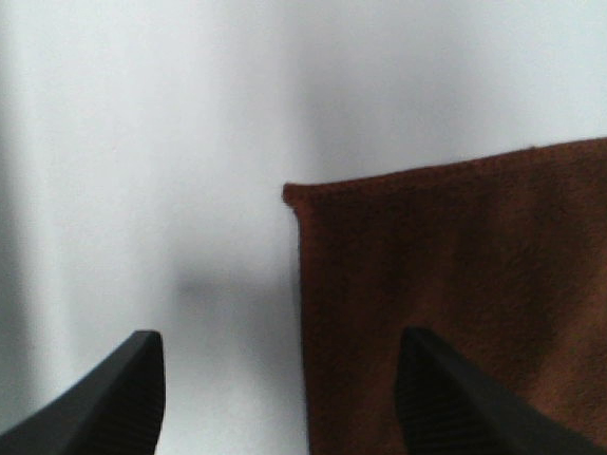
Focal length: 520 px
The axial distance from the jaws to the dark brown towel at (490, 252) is 0.04 m.
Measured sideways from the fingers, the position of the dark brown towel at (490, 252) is 0.06 m right.
